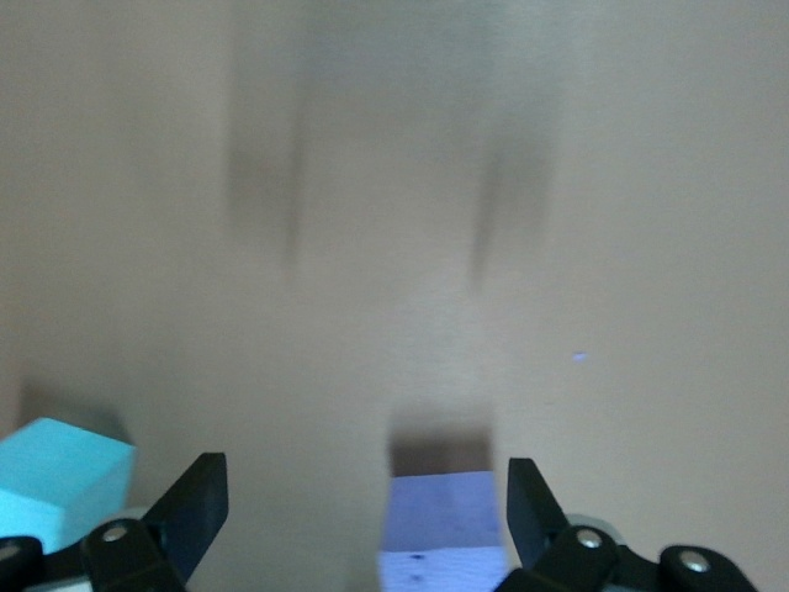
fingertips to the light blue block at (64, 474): 19 centimeters
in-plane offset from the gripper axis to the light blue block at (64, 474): left 17 centimeters; down 4 centimeters
